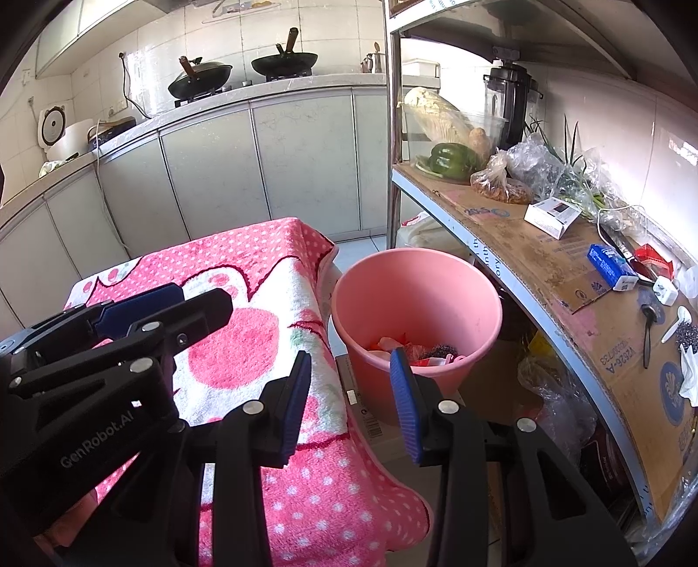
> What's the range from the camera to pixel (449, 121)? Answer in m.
0.461 m.
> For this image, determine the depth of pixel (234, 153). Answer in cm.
89.3 cm.
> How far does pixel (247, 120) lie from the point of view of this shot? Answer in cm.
82.4 cm.
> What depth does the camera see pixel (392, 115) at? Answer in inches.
21.1 in.
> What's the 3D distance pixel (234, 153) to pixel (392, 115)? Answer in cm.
67.1 cm.
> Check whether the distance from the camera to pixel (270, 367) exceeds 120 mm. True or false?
True.
